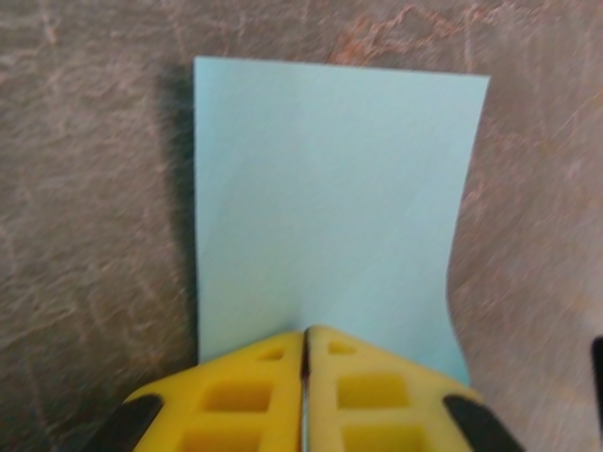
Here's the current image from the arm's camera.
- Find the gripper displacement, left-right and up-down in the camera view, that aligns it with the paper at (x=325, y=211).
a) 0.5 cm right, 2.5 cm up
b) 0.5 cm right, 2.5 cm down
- a
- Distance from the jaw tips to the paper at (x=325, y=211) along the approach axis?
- 1.8 cm
